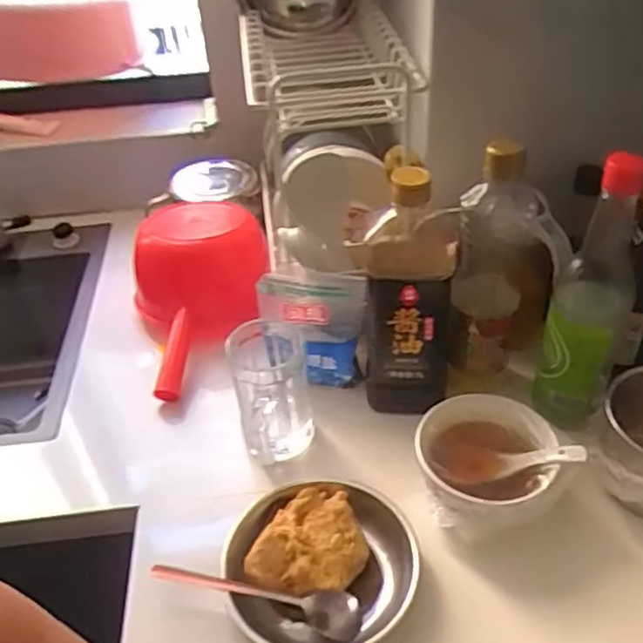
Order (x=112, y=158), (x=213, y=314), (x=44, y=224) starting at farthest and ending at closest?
1. (x=112, y=158)
2. (x=44, y=224)
3. (x=213, y=314)

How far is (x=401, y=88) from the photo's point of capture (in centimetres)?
66.5

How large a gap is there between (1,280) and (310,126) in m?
0.597

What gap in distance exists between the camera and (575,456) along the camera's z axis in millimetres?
581

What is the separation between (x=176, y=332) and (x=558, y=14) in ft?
2.212

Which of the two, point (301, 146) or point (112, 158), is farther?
point (112, 158)

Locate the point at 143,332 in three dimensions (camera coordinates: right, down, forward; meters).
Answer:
(-0.226, 0.014, 0.856)

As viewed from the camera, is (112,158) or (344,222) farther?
(112,158)

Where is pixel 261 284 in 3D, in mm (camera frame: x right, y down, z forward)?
(-63, -39, 717)

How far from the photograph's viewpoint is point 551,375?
2.185ft

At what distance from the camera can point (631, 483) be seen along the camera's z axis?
58.0 centimetres

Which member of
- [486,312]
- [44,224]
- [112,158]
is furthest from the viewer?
[112,158]

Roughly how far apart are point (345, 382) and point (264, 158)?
16.02 inches

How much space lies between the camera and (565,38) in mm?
987

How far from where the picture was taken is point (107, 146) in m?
1.128

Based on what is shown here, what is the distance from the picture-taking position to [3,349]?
1115mm

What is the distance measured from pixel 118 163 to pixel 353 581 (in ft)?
2.779

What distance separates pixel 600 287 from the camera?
2.047ft

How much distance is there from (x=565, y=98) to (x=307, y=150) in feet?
1.776

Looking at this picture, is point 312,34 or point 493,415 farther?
point 312,34

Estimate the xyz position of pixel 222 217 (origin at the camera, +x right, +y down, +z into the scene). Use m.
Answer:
(-0.127, -0.133, 0.866)

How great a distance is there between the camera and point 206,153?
104.5 centimetres

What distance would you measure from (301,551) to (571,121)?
0.948 metres
